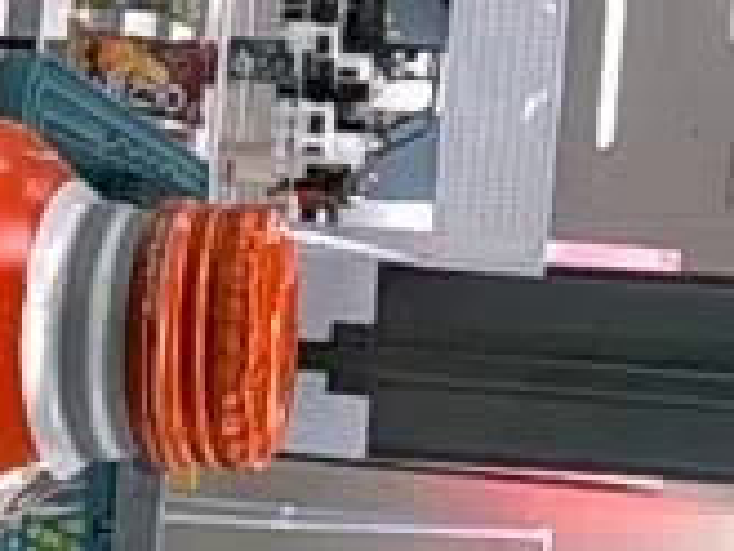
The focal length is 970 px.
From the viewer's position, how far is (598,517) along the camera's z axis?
2247 millimetres

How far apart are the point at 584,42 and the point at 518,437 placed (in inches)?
219.55

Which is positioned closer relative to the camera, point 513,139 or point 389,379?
point 389,379

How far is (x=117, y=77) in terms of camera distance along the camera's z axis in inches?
62.85

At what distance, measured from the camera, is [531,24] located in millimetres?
1698

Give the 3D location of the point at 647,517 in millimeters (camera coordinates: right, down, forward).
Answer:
(640, 559, 2248)

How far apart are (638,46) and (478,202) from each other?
4.47m

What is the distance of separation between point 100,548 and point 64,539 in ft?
0.07

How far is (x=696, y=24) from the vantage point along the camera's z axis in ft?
16.43

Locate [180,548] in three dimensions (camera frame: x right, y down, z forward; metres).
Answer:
(-0.447, 0.653, 2.246)

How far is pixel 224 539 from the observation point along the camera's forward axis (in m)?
2.25

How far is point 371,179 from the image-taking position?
756.3 cm

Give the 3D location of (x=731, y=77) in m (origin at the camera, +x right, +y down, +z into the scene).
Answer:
(1.630, -0.888, 4.508)

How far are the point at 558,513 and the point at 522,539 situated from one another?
103mm

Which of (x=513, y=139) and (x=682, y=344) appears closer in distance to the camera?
(x=682, y=344)

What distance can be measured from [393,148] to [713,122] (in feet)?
10.82

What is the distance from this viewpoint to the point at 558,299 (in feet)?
5.23

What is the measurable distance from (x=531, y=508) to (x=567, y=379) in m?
0.85

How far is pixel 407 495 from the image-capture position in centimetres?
226.3

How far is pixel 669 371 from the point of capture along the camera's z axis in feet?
4.92
